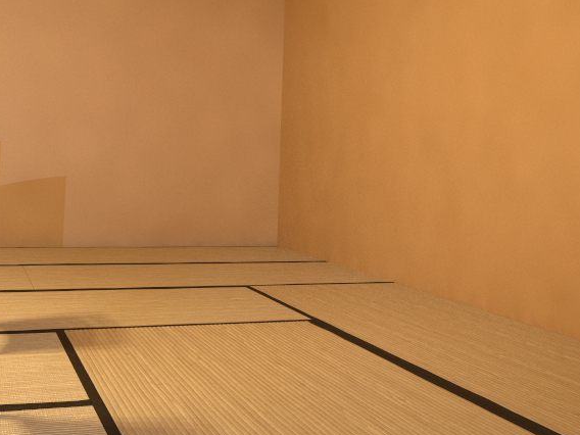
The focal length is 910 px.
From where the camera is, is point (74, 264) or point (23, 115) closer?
point (74, 264)

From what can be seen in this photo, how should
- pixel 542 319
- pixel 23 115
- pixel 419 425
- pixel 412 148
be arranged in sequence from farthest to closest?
pixel 23 115, pixel 412 148, pixel 542 319, pixel 419 425

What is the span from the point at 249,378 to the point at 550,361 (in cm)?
101

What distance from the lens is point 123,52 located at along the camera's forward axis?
20.2 feet

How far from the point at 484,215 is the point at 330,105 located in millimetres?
1946

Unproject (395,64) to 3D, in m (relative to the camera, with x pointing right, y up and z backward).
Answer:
(0.57, 0.82, -4.79)

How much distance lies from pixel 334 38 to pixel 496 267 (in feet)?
7.50

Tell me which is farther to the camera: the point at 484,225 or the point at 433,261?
the point at 433,261

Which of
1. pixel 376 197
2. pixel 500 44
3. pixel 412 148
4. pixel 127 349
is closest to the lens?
pixel 127 349

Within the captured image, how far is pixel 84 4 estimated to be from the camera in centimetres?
605

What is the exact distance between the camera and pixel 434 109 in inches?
173

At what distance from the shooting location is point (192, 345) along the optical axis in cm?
306

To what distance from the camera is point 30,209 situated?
6034 millimetres

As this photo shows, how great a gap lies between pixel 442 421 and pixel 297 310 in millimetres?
1617

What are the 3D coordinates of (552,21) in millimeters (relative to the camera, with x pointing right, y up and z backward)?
(1031, 766, -3477)

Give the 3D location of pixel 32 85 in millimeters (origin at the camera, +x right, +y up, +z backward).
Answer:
(-1684, 867, -5980)

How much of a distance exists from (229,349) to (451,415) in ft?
3.10

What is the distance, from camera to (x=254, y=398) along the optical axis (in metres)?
2.40

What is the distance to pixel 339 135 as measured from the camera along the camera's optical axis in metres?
5.52

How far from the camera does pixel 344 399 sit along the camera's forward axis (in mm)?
2403

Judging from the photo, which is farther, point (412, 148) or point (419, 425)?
point (412, 148)

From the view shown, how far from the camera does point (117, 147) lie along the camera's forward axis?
20.3ft

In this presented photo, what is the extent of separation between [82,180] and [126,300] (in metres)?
2.36
